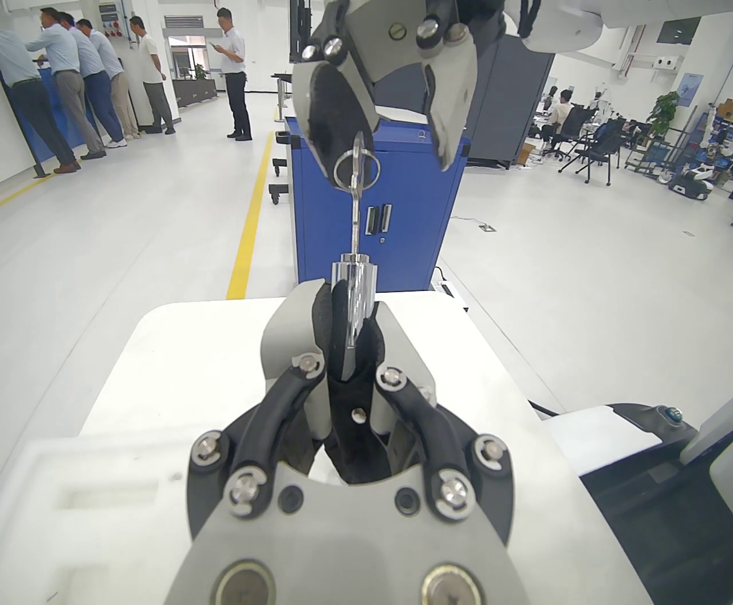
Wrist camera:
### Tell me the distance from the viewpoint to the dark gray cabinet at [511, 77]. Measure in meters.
3.352 m

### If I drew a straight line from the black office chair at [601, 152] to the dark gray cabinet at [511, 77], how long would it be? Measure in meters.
2.190 m

